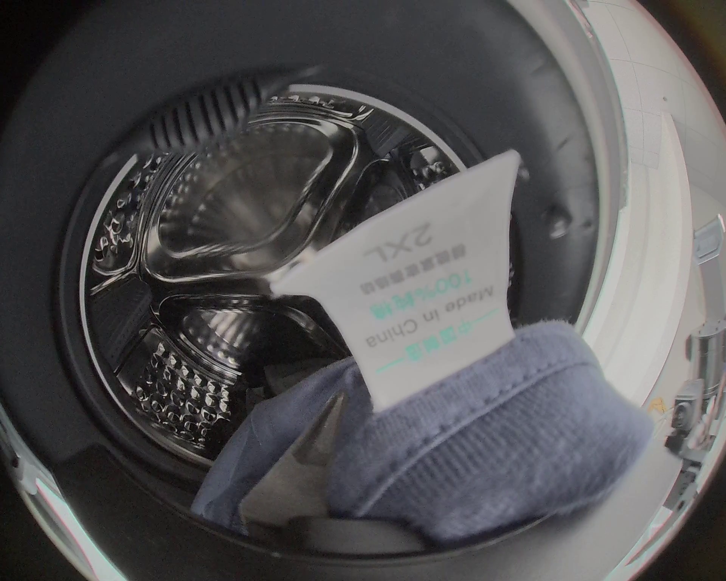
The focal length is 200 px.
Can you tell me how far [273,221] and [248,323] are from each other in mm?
176

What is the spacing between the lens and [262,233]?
0.25 metres

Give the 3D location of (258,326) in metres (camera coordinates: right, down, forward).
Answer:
(-0.178, 0.063, 0.305)

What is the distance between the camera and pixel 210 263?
23.5 cm

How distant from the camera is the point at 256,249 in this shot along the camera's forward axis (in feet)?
0.83

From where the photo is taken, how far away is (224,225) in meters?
0.23

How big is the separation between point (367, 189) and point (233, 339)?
349 mm

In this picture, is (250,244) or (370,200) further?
(370,200)

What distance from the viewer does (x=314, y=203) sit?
26.7 cm

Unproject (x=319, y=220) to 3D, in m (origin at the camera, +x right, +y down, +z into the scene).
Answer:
(-0.063, -0.100, 0.273)

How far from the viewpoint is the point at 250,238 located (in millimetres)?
245

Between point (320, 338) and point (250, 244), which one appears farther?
point (320, 338)

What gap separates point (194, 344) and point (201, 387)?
7.7 cm

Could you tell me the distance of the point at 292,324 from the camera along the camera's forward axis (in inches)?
12.62

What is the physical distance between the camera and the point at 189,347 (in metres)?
0.27

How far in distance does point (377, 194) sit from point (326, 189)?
0.313 feet

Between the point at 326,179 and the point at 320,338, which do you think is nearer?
the point at 326,179

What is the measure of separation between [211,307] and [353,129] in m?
0.37

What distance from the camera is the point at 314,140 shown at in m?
0.25

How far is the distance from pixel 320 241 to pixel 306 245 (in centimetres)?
2.2

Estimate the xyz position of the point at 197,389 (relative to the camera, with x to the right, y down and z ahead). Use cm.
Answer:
(-27.4, 16.6, 24.3)
